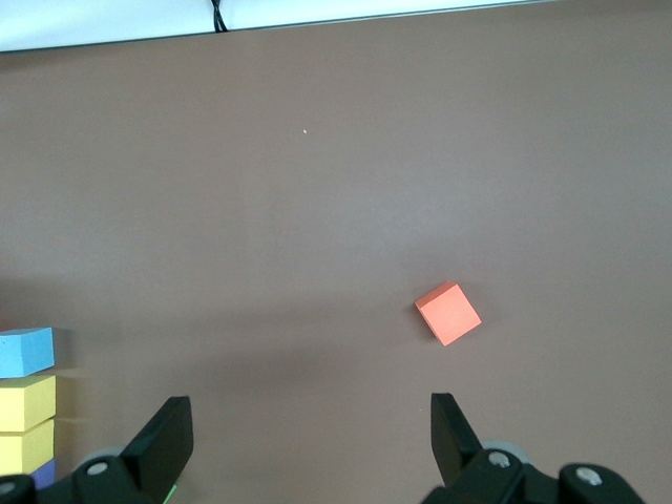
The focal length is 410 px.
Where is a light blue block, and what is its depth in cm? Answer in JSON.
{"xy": [26, 349], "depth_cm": 56.6}
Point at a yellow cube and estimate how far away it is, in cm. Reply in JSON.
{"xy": [26, 398], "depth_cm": 56.1}
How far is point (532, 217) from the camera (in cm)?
60.0
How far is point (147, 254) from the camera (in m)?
0.614
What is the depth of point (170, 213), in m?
0.614
